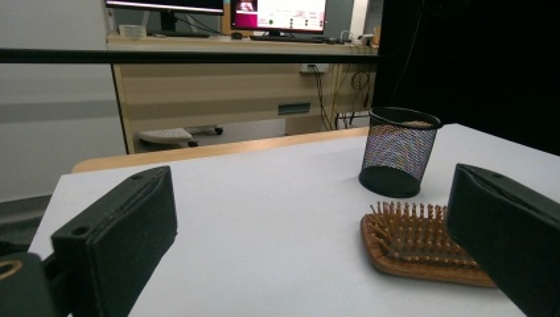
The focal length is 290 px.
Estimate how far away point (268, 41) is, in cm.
152.8
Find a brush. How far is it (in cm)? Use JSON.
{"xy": [412, 250], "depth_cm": 24.9}
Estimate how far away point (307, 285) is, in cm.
23.4
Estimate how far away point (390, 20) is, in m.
1.406
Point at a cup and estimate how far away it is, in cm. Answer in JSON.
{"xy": [403, 128], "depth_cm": 33.0}
